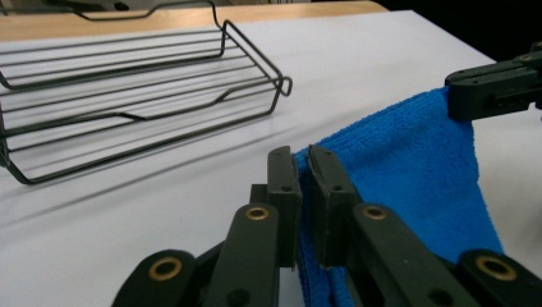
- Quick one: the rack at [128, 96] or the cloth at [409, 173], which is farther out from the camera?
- The rack.
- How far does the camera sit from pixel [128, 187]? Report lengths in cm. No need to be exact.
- 19cm.
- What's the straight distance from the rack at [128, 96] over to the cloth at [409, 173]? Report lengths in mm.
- 240mm.
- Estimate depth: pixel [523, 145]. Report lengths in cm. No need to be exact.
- 33cm.
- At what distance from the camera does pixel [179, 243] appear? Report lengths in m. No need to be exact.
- 0.18m.
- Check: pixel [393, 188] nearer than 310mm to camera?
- Yep.
